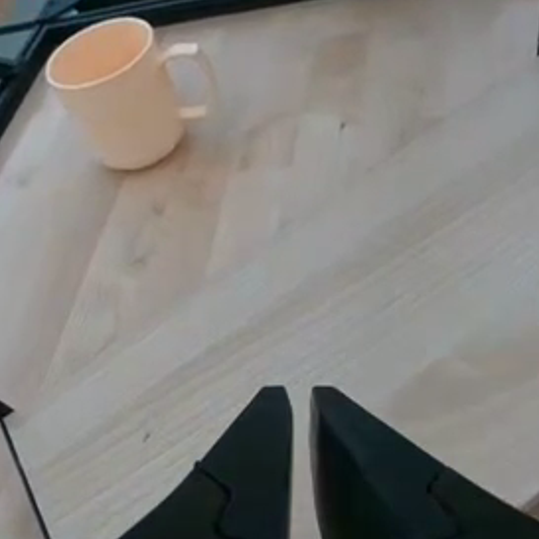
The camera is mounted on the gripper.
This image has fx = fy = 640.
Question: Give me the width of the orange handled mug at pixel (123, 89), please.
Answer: 10.5 centimeters.

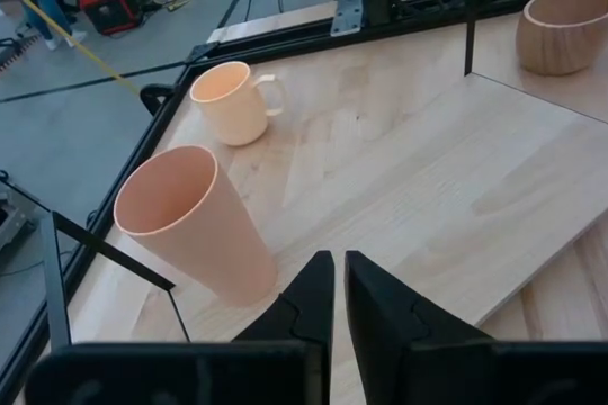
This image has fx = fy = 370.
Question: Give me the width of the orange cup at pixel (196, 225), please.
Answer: 6.8 centimeters.

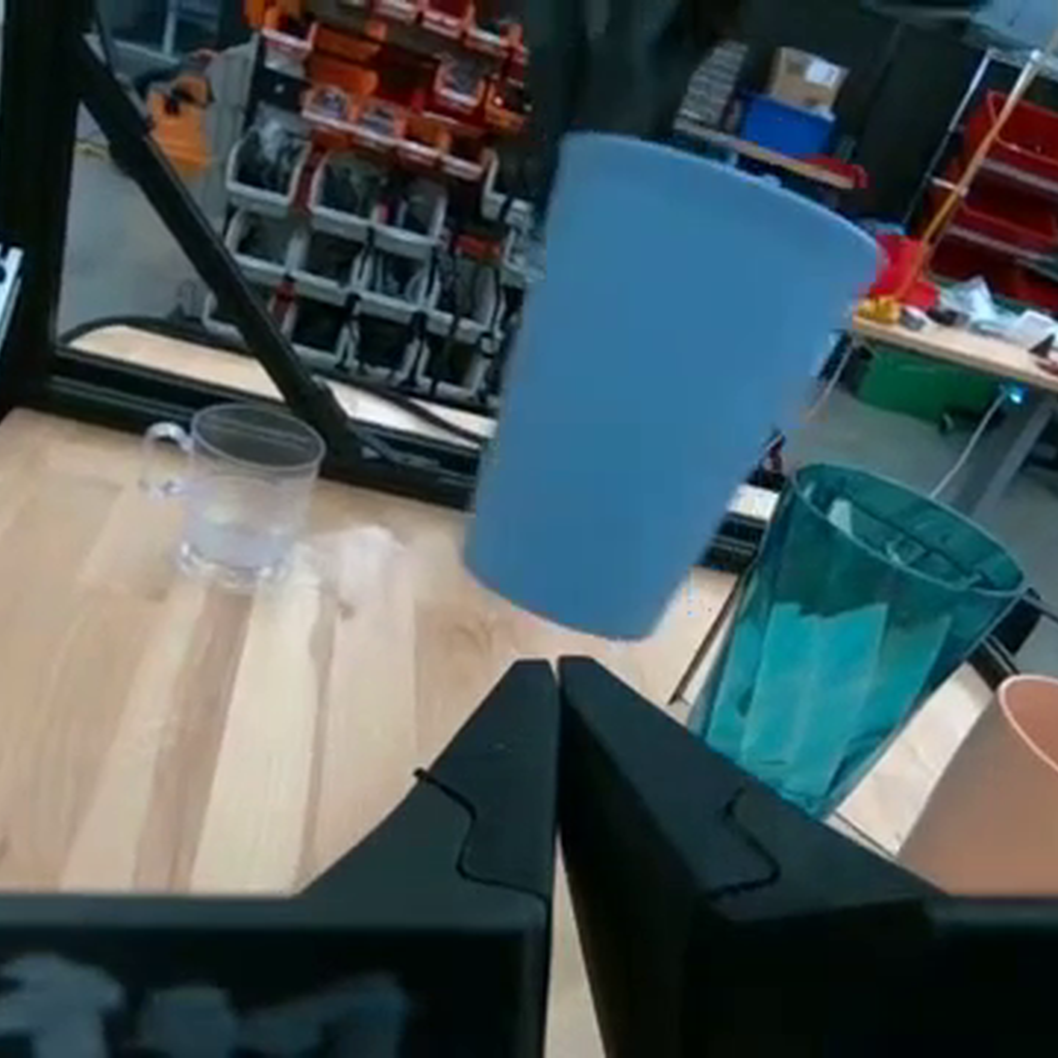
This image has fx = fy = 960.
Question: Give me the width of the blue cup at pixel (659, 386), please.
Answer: 6.5 centimeters.

